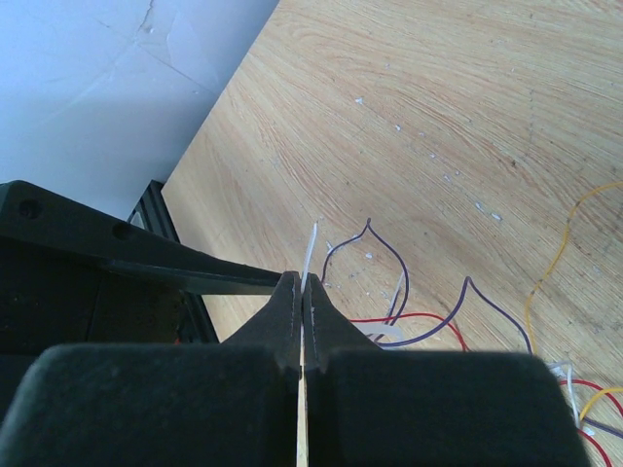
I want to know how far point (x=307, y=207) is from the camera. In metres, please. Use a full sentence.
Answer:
From where the picture was taken, point (x=307, y=207) is about 0.41 m away.
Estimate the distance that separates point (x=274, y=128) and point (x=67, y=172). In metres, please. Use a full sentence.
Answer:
From point (x=274, y=128) to point (x=67, y=172) it is 0.39 m.
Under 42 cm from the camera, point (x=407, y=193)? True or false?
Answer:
true
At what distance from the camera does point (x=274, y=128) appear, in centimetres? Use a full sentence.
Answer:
The distance between the lens and point (x=274, y=128) is 50 cm.
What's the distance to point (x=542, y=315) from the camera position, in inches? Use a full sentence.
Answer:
Along the camera's viewing axis, point (x=542, y=315) is 10 in out.
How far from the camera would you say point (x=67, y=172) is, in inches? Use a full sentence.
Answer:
Point (x=67, y=172) sits 25 in from the camera.
